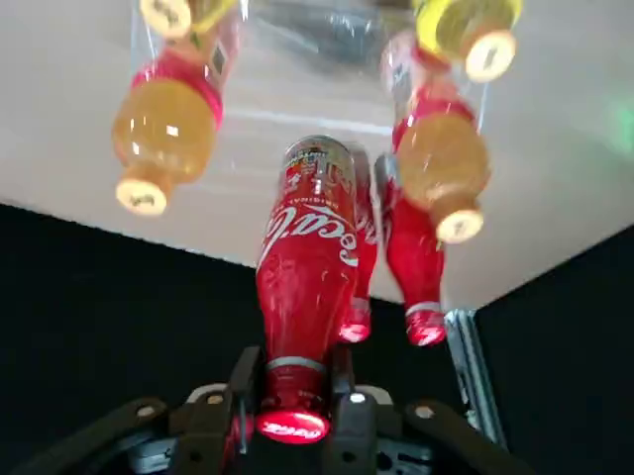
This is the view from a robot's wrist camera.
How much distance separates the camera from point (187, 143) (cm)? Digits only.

24.8

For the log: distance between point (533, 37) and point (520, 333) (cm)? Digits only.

65.7

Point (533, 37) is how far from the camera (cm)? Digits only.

43.5

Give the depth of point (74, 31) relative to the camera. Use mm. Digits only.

431

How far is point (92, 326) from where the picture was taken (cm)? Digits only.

65.3

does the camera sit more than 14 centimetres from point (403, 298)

yes

